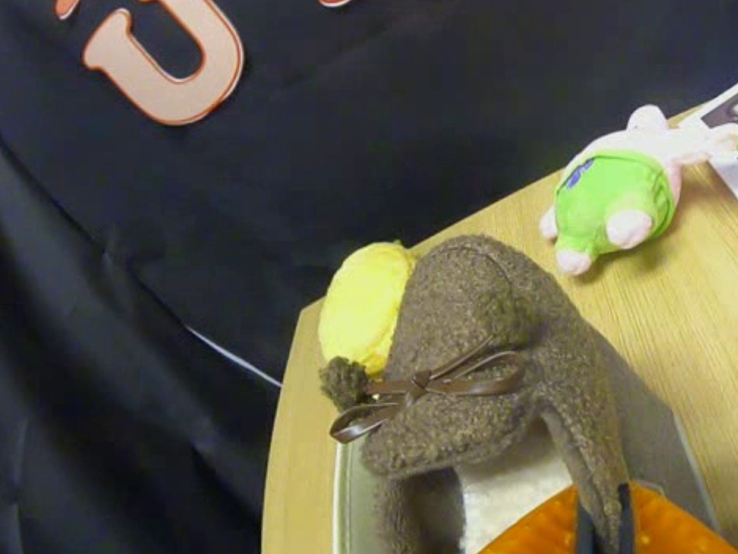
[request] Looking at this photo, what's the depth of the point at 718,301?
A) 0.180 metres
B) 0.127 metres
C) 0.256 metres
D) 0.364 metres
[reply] D
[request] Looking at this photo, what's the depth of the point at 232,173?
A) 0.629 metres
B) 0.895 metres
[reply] B
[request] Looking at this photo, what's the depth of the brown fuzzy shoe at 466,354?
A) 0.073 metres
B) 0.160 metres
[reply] B
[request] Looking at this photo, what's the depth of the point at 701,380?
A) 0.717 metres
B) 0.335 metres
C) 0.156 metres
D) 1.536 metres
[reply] B
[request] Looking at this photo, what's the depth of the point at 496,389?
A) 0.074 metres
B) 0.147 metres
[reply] B
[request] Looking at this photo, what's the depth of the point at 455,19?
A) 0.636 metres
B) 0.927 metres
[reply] A
